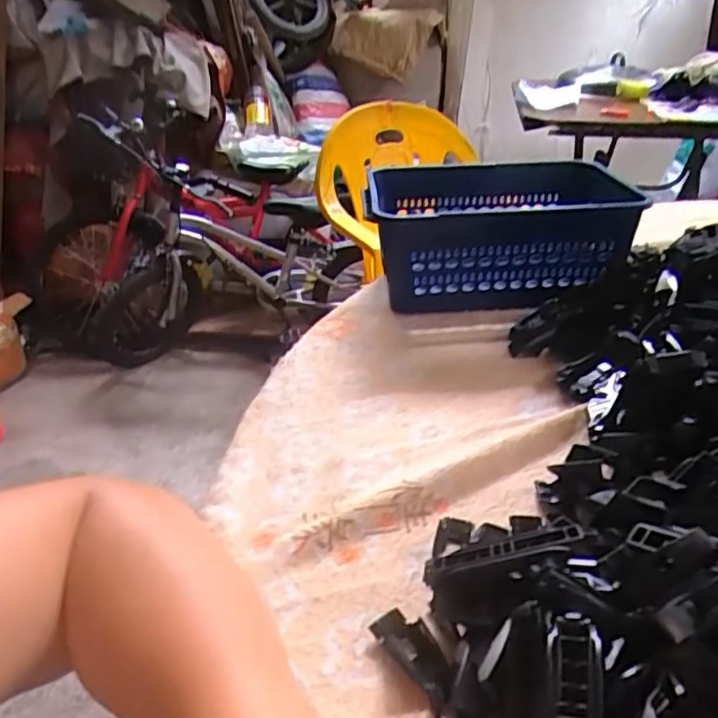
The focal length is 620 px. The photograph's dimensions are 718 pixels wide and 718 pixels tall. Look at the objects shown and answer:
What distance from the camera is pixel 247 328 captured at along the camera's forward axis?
2.10 meters

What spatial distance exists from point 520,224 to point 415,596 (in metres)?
0.36

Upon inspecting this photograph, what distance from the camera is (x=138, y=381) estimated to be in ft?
6.02

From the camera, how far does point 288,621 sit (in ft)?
1.02

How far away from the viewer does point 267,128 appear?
1.99m

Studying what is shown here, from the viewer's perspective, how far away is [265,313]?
2.08 metres

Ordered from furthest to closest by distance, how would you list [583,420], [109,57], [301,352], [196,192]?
1. [196,192]
2. [109,57]
3. [301,352]
4. [583,420]

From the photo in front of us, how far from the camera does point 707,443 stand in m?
0.36

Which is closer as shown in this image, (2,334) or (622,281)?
(622,281)

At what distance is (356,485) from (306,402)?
10.1 cm

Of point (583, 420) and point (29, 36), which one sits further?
point (29, 36)

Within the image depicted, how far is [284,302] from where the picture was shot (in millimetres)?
2036

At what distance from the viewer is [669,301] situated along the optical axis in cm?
48.1

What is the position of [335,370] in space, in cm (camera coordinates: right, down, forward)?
(-1.9, 1.0, 51.5)

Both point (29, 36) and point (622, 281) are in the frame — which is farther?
point (29, 36)

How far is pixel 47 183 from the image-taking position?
5.657 ft

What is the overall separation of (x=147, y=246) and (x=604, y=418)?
1.65 meters

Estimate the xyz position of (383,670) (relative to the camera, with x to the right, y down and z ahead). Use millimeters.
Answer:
(11, 144, 286)

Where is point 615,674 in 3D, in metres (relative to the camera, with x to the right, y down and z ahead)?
(0.101, 0.124, 0.243)

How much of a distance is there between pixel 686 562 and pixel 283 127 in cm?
199.9

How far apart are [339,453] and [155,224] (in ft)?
4.91

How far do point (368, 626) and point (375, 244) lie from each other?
122.3 centimetres

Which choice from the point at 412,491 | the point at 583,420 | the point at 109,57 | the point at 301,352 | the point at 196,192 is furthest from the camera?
the point at 196,192
